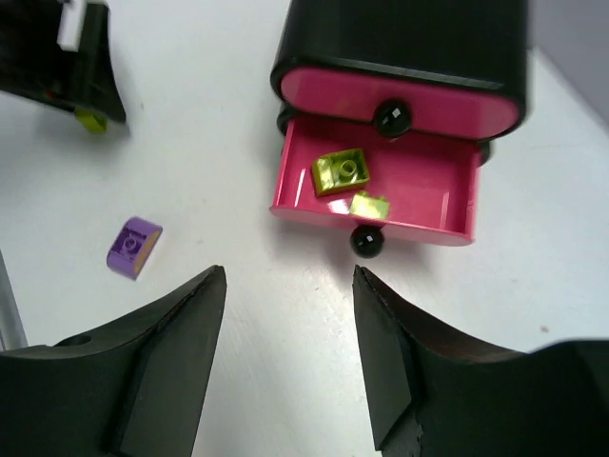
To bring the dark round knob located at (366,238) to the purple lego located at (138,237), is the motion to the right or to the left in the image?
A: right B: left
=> B
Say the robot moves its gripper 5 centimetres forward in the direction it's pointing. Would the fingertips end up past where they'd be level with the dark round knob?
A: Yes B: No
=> B
